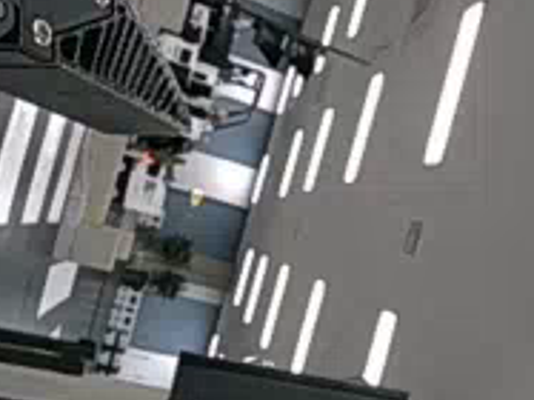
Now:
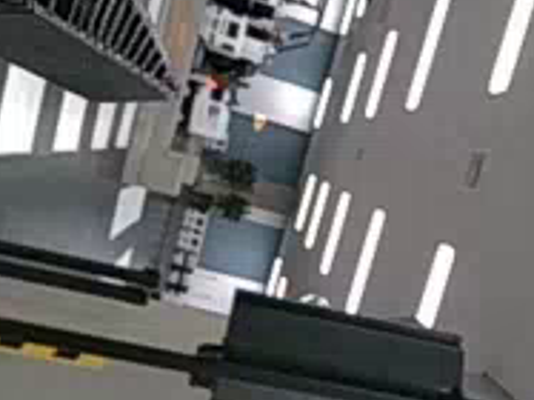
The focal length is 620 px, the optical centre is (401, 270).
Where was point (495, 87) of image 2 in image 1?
[430, 158]
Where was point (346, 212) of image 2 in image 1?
[286, 285]
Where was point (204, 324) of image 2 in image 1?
[143, 394]
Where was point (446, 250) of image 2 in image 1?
[389, 316]
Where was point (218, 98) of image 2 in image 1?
[154, 174]
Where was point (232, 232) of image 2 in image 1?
[167, 310]
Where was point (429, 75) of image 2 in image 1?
[366, 149]
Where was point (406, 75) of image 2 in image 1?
[344, 150]
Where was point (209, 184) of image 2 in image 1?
[144, 260]
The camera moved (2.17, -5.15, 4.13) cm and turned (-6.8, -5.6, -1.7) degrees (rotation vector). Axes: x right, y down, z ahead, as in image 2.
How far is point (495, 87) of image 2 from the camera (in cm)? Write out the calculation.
In image 1: (430, 158)
Lens distortion: small
Without the rotation = (430, 158) rotated by (6.8, 5.6, 1.7) degrees = (498, 80)
Parallax in y = 80 - 87 = -7 px, too small to triangulate
Depth ≈ 438.7 cm
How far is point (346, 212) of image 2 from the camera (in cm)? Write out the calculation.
In image 1: (286, 285)
Lens distortion: small
Without the rotation = (286, 285) rotated by (6.8, 5.6, 1.7) degrees = (348, 209)
Parallax in y = 209 - 212 = -3 px, too small to triangulate
Depth ≈ 823.6 cm
